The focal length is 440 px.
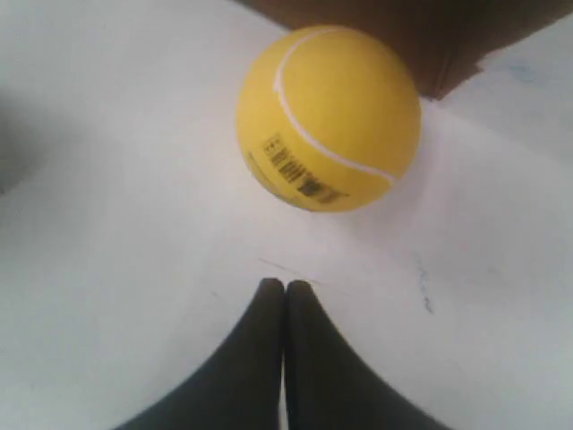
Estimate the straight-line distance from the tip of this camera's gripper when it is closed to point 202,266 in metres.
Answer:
0.047

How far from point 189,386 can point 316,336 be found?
0.028 metres

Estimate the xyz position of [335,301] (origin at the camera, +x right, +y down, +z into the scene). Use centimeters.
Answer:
(1.9, 3.9, 16.5)

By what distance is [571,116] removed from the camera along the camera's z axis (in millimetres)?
200

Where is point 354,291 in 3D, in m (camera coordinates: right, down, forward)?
(0.026, 0.036, 0.167)

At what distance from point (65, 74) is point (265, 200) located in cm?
8.4

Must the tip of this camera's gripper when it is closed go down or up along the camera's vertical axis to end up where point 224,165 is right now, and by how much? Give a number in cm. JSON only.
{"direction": "up", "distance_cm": 4.3}

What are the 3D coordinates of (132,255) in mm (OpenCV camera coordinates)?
(-53, 20, 153)

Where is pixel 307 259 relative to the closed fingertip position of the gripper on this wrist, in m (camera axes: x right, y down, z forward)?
(0.009, -0.008, 0.045)

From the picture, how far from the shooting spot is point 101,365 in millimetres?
146

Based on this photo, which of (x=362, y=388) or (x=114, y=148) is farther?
(x=114, y=148)

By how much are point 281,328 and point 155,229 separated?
0.262 feet

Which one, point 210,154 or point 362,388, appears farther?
point 210,154

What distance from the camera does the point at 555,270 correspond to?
186 mm

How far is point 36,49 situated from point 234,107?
2.81 inches

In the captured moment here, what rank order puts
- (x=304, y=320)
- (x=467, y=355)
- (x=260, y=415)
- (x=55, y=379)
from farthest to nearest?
1. (x=467, y=355)
2. (x=55, y=379)
3. (x=304, y=320)
4. (x=260, y=415)

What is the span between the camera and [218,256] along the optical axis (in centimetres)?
15.9

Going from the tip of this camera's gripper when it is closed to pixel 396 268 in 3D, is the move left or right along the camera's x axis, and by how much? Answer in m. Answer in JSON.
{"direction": "right", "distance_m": 0.044}

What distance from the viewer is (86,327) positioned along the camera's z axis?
0.147 meters

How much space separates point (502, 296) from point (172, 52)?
161mm

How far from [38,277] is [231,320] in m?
0.065

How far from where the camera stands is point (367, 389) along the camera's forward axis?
0.070 m

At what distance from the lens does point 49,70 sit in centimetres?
15.7

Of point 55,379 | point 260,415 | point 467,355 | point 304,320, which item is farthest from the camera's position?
point 467,355

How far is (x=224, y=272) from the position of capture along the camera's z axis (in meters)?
0.158

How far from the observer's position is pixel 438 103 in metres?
0.187

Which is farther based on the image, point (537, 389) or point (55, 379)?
point (537, 389)
